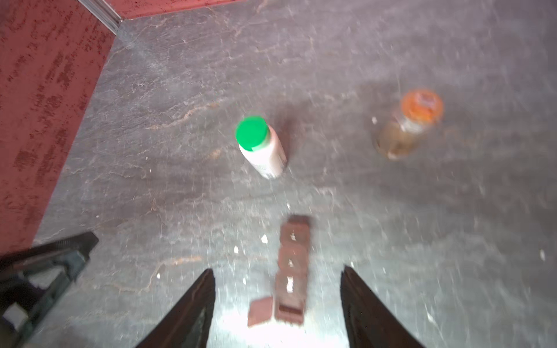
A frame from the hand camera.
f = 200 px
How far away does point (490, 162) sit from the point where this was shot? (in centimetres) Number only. 25.3
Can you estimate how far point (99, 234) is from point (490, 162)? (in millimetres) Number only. 645
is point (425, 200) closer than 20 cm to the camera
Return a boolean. false
